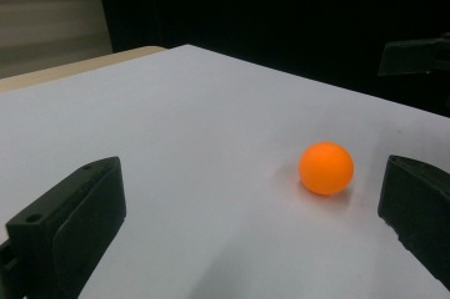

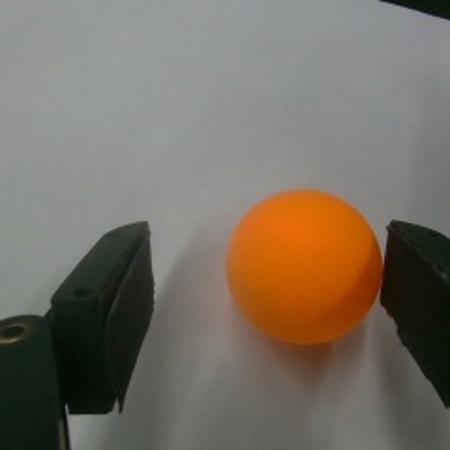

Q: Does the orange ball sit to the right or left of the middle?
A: right
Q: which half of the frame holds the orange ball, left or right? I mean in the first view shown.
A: right
